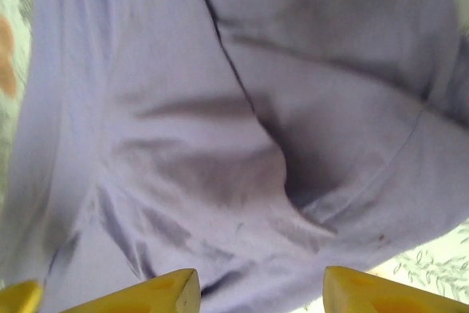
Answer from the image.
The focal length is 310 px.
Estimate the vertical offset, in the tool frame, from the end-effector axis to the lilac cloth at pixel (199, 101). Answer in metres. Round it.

up: 0.03

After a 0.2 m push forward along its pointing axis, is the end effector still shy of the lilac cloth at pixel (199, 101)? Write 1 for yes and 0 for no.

0

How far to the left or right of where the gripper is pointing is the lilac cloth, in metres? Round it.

left: 0.03

